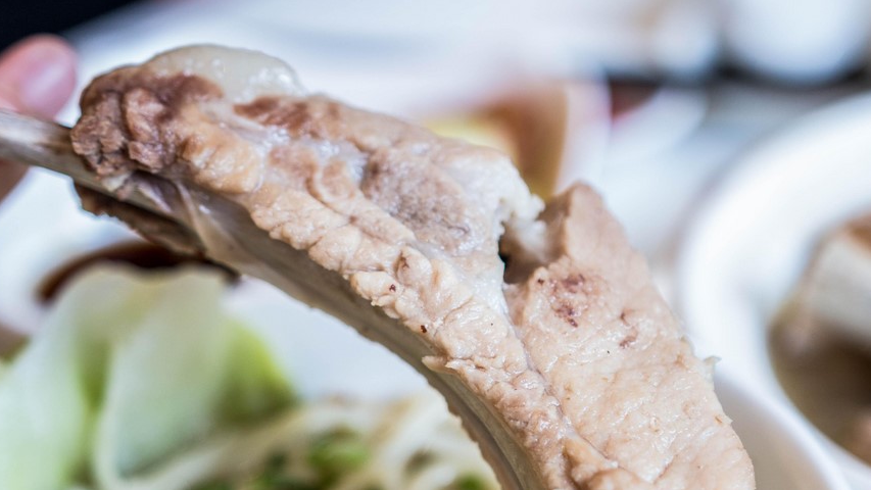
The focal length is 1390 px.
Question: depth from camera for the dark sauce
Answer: 34.4 cm

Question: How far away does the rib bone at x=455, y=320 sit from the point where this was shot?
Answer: 17.1 cm

